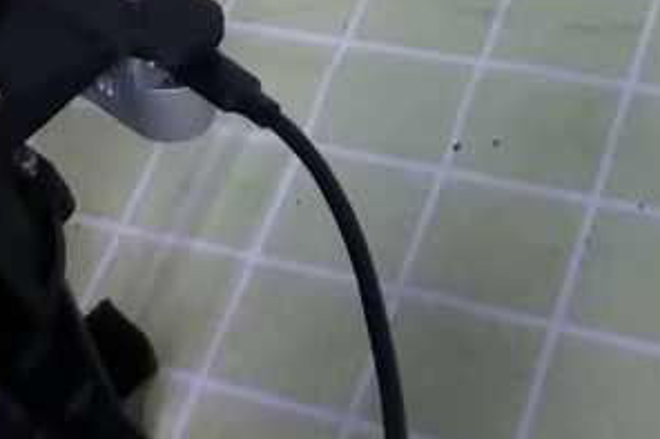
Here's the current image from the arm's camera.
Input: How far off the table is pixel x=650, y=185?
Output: 0.0 inches.
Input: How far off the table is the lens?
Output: 13.3 inches.
